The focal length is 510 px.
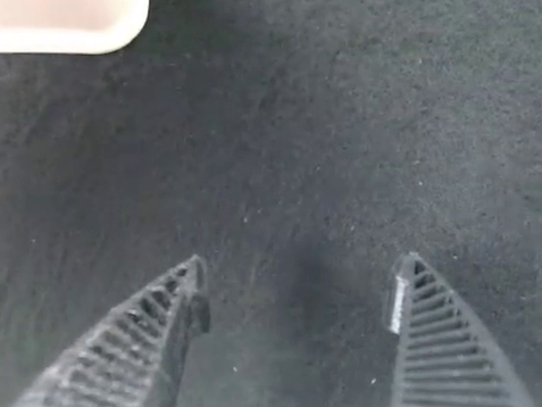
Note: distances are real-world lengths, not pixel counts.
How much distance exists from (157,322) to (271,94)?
0.098m

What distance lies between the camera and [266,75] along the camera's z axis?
7.07 inches

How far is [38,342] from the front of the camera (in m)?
0.155

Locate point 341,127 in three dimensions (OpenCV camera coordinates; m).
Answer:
(0.024, -0.025, 0.174)

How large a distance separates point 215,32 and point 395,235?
0.096m

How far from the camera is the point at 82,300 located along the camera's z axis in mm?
158

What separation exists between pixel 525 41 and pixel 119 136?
14.4 cm

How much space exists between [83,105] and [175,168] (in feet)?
0.133

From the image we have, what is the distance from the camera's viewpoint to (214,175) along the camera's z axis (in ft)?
0.556

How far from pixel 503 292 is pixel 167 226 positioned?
0.349 ft

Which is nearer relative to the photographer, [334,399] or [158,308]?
[158,308]

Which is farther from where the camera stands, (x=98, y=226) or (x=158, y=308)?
(x=98, y=226)

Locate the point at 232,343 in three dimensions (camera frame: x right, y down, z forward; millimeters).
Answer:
(-12, 43, 154)

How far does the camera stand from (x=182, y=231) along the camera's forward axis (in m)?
0.164

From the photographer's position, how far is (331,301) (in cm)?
15.7

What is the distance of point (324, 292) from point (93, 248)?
0.075 m

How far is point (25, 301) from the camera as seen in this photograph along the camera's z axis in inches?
6.25

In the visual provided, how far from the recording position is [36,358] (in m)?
0.154

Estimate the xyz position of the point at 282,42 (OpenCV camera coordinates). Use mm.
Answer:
(4, -57, 183)

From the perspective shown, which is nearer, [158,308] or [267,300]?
[158,308]

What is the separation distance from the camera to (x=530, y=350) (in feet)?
0.501
